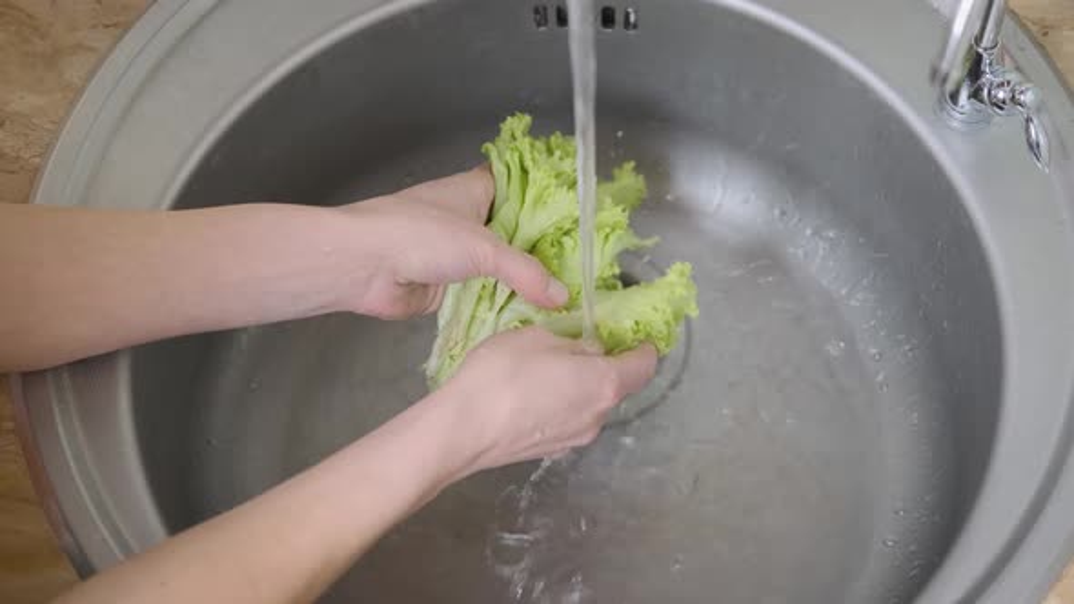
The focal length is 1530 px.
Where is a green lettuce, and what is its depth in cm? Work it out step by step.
Position in the image: (557, 248)
Edges: (492, 219), (681, 324)
Apparent span = sqrt((681 - 492)^2 + (324 - 219)^2) = 216 px
Physical span: about 11.8 cm
Depth = focal length * physical span / apparent span = 1530 * 11.8 / 216 = 83.6 cm
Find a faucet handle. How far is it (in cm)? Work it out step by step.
Position in the image: (1029, 113)
Edges: (1003, 79), (1049, 164)
Apparent span = sqrt((1049 - 1003)^2 + (164 - 79)^2) = 97 px
Physical span: about 4.6 cm
Depth = focal length * physical span / apparent span = 1530 * 4.6 / 97 = 72.6 cm
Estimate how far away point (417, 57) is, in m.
0.88
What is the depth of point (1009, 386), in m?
0.72
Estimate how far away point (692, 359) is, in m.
0.88
